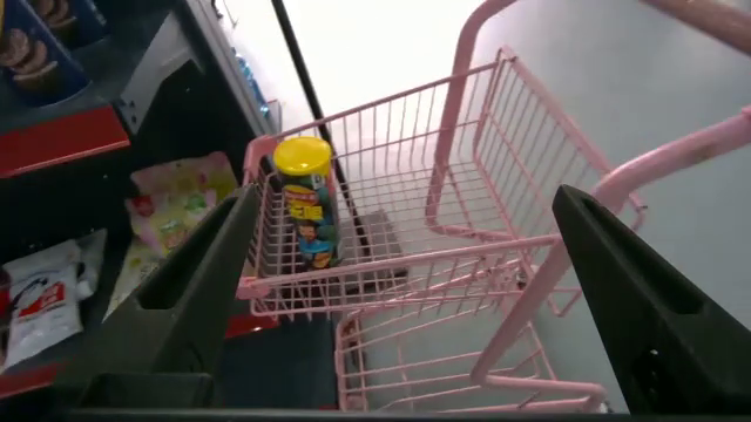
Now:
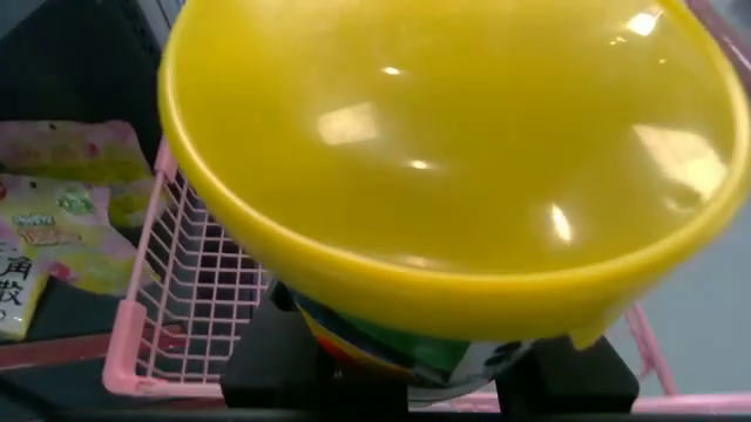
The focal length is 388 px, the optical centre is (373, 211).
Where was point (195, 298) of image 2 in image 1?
[279, 263]
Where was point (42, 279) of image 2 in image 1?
hidden
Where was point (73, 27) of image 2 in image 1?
[188, 95]
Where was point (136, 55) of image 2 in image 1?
[225, 105]
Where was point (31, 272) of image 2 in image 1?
hidden
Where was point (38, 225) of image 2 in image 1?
[172, 228]
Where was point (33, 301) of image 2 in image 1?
hidden
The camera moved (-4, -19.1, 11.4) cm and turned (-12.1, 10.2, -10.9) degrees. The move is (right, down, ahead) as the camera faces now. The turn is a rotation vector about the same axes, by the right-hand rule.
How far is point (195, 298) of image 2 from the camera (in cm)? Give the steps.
In image 1: (279, 263)
Lens distortion: small
With the camera's turn undone = (279, 263) rotated by (12.1, -10.2, 10.9) degrees = (201, 155)
Parallax in y = 155 - 298 = -143 px
Pixels from centre = 155 - 211 = -56 px
Depth = (focal length * move down - pixels from centre * move ahead) / parallax = (388 * (-19.1) - (-56) * 11.4) / (-143) = (-7410.8 - (-638.4)) / (-143) = -6772.4 / (-143) = 47.4 cm
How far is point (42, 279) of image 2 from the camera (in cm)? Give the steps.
In image 1: hidden, so can't triangulate
Depth by eye: about 55.4 cm
